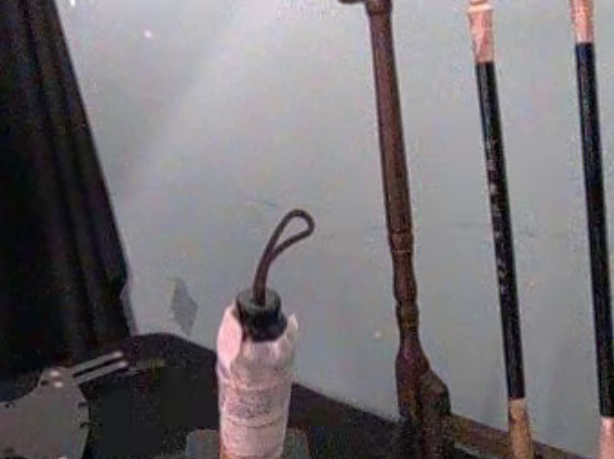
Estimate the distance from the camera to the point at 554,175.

Looks like 45.5 cm.

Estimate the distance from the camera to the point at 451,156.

Looks like 51.1 cm.

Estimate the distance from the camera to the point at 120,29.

Looks like 81.8 cm.

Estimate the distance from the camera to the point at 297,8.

Looks like 58.9 cm.

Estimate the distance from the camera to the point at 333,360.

Looks like 67.2 cm.

